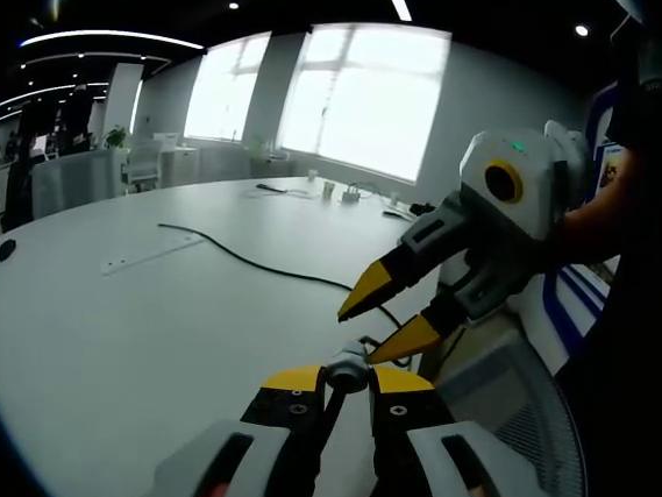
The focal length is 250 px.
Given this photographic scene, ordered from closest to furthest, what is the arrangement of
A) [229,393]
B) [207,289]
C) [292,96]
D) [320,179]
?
[229,393], [207,289], [320,179], [292,96]

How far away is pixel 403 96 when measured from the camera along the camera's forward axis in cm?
218.9

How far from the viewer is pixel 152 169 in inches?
105.13

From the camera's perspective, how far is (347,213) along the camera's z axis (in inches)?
46.96

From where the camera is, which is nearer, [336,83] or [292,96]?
[336,83]

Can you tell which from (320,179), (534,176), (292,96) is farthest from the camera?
(292,96)

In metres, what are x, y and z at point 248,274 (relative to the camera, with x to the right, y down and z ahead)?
(-0.178, 0.054, 0.507)

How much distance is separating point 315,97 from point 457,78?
169.6 cm

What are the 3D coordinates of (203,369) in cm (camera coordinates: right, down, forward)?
(-17.2, 15.7, 26.4)

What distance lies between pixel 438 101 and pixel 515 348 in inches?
101.12

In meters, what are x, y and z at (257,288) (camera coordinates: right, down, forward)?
(-0.146, 0.077, 0.469)

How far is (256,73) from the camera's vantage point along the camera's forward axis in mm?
2968

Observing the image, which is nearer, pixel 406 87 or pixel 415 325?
pixel 415 325

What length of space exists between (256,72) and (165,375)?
407.3 centimetres

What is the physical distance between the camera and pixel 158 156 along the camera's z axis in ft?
8.755

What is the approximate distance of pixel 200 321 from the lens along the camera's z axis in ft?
1.125

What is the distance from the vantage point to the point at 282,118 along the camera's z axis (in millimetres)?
2887

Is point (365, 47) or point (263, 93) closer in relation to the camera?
point (365, 47)

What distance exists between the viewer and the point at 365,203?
61.33 inches

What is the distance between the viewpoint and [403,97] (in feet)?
7.193

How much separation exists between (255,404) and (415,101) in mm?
2773

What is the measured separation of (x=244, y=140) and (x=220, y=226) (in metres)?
3.110

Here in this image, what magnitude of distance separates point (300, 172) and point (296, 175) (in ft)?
0.228
